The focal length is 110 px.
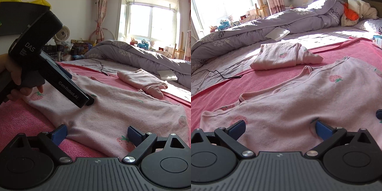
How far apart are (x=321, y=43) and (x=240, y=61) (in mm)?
424

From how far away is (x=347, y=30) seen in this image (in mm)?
712

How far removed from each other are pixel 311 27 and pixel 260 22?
17.15 inches

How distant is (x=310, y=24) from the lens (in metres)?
0.81

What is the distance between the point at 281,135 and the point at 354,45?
56.0 cm

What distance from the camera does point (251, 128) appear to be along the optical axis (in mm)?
154

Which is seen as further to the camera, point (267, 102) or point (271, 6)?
point (271, 6)

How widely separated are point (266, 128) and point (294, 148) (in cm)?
5.0

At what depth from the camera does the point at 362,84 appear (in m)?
0.18

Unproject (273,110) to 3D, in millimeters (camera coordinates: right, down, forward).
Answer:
(-20, 23, 171)

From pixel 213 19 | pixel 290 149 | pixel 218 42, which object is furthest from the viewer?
pixel 213 19

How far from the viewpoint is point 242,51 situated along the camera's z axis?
0.68 m

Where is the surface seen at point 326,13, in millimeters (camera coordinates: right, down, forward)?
(412, -821, 820)

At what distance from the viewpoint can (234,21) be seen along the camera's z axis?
7.032 ft

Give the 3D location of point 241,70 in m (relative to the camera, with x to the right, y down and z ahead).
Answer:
(-0.178, -0.102, 0.407)

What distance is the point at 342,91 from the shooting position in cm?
18.0

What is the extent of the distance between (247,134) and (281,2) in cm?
241.7

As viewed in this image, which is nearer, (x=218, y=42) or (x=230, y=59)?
(x=230, y=59)

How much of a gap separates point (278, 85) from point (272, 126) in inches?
4.96

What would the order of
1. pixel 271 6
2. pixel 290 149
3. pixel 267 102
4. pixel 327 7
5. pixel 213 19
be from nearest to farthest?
1. pixel 290 149
2. pixel 267 102
3. pixel 327 7
4. pixel 271 6
5. pixel 213 19

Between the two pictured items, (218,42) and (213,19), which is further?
(213,19)

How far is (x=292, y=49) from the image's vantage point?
1.220 ft

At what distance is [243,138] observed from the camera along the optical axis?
0.459 ft
